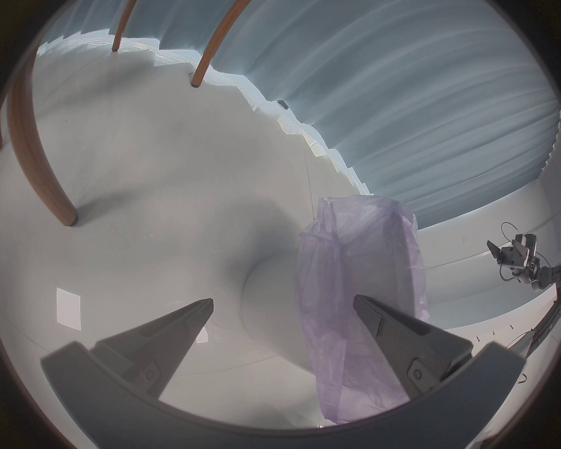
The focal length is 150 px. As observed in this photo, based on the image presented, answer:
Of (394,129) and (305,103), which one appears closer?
(305,103)

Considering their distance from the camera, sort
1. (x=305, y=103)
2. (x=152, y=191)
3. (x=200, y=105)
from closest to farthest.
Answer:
(x=152, y=191) → (x=200, y=105) → (x=305, y=103)

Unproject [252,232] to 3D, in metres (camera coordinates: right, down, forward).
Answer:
(-0.055, 0.014, 0.301)

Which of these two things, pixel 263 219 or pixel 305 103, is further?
pixel 305 103

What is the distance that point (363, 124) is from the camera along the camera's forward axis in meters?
0.522

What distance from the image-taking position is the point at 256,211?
0.324 m

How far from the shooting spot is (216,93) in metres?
0.345

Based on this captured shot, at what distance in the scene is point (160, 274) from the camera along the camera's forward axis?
0.170 meters

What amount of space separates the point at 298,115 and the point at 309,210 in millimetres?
386

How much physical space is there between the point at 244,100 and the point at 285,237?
0.485m

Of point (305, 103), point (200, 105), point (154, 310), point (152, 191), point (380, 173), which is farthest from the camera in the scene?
point (380, 173)

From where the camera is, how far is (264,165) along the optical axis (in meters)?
0.388

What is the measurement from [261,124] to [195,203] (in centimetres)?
37.0

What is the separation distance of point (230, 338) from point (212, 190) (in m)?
0.258

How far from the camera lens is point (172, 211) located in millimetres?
207

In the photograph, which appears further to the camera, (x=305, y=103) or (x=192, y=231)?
(x=305, y=103)

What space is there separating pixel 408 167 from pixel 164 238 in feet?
3.887

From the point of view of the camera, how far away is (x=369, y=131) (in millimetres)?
616

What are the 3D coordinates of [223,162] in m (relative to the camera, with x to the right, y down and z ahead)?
(-0.121, -0.136, 0.301)

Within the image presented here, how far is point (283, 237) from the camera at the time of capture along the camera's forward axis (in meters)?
0.355

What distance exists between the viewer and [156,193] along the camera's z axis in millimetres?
194

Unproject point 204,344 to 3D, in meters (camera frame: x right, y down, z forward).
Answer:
(-0.112, 0.177, 0.174)

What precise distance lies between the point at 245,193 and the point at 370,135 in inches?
28.80
